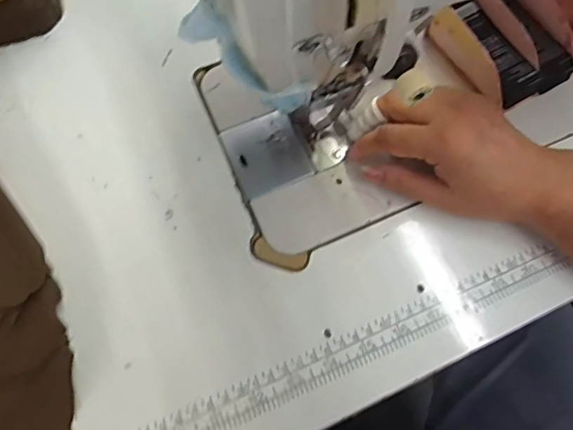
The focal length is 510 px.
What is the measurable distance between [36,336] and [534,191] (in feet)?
1.070

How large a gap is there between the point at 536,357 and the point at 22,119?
1.634 feet

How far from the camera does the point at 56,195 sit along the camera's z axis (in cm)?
38.6

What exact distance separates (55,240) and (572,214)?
1.137 ft

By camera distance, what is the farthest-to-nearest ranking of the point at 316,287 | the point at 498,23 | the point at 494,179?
the point at 498,23 > the point at 316,287 > the point at 494,179

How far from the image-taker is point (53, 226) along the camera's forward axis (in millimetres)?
375

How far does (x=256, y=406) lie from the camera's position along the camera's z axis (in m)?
0.327

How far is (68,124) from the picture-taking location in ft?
1.374

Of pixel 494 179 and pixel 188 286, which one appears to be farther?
pixel 188 286

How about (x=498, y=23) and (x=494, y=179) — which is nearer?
(x=494, y=179)

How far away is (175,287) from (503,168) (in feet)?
0.764

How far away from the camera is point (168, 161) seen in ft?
1.298

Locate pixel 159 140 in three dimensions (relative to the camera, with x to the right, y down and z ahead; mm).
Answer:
(-97, -59, 406)

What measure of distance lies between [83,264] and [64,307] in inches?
1.17

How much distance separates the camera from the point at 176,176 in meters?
0.390

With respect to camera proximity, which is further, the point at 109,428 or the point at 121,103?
the point at 121,103

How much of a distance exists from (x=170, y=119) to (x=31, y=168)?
0.348 feet

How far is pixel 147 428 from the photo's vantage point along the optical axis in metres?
0.326

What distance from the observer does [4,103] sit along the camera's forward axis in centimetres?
42.4

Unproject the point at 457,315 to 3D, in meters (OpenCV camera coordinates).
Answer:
(0.114, 0.066, 0.334)

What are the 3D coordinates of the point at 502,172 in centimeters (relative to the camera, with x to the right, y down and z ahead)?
(14.1, -2.8, 31.8)

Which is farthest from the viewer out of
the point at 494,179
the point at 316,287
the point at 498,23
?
the point at 498,23

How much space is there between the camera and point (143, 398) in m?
0.333
